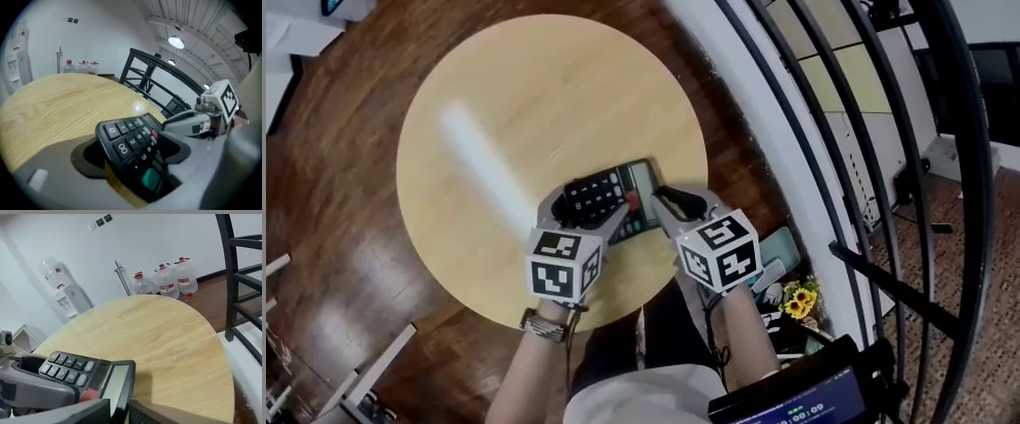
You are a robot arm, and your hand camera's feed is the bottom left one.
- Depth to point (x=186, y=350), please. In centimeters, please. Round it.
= 16
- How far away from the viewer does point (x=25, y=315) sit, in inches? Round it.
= 76
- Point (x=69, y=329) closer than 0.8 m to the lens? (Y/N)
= Y.
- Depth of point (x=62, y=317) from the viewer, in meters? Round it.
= 1.83
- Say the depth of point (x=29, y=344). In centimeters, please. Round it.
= 229
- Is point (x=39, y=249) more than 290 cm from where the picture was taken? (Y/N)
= N.
